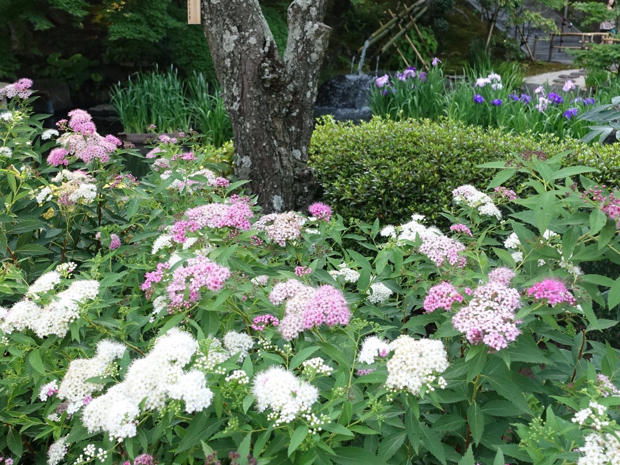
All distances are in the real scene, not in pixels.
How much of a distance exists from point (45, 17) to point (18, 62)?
0.67m

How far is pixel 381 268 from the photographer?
4.50 ft

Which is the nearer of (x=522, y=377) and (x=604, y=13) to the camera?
(x=522, y=377)

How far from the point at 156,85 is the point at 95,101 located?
2.55 m

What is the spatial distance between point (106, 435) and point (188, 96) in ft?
21.3

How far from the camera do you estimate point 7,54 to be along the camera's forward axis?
7.07m

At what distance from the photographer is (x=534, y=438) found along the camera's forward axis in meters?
0.88

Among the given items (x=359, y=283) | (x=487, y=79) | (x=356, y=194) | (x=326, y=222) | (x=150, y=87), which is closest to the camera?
(x=359, y=283)

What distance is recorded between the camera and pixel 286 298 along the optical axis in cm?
124

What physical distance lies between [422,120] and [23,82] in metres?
2.83

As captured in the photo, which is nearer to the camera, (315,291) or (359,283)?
(315,291)

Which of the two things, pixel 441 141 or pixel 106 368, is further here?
pixel 441 141

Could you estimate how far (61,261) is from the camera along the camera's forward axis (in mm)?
2134

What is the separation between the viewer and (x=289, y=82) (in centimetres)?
294

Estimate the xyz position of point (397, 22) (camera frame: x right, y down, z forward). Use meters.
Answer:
(1.49, -3.57, 9.41)

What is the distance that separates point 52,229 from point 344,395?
162 centimetres

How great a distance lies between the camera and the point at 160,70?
787 cm

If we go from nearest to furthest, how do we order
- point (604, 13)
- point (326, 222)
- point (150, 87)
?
point (326, 222) → point (150, 87) → point (604, 13)

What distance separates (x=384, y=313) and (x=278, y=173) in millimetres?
1715

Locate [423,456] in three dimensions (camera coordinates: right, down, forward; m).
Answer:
(0.23, 0.45, 1.13)

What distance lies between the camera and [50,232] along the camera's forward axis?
215cm

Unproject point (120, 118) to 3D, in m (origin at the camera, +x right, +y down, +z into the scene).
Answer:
(-2.14, -1.29, 6.50)

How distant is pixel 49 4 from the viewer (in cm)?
702
